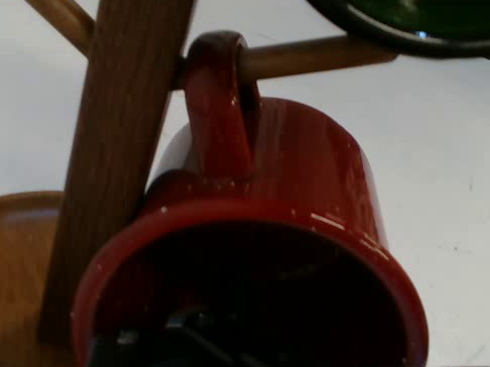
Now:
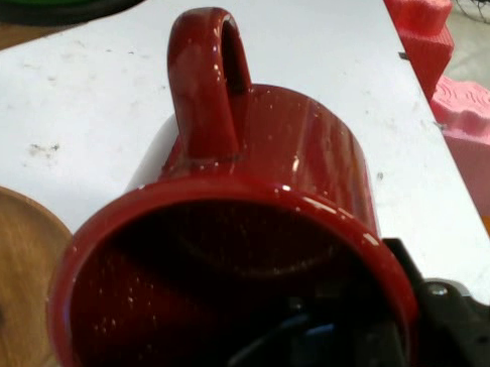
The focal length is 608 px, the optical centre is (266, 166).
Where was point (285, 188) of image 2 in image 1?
moved
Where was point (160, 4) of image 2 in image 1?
hidden
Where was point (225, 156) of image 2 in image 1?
moved
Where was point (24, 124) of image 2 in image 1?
hidden
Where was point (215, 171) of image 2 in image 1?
moved
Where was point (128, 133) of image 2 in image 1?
hidden
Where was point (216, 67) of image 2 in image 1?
moved
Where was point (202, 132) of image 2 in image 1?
moved
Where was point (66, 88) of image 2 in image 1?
hidden
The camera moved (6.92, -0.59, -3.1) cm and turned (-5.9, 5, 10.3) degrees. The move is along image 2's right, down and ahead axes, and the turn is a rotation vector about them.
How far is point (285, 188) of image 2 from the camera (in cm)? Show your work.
In image 1: it moved, so can't triangulate
Depth ≈ 12.6 cm
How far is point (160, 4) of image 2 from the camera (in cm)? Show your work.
In image 1: hidden, so can't triangulate
Depth ≈ 60.7 cm
